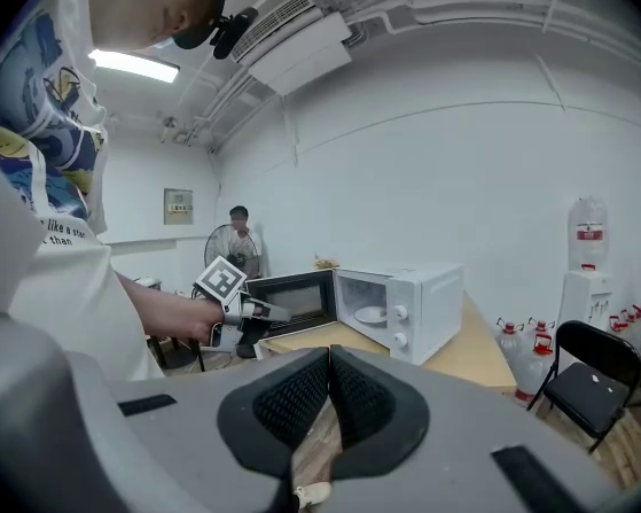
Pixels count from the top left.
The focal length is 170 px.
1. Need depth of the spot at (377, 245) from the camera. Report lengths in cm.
About 132.1 cm
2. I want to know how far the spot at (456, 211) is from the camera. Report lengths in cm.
About 97.5 cm
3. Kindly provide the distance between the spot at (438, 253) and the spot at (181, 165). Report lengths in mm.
About 3511 mm
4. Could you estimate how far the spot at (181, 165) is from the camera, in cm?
About 216.1 cm
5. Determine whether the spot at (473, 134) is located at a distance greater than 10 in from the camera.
Yes
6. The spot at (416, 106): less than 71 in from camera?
Yes
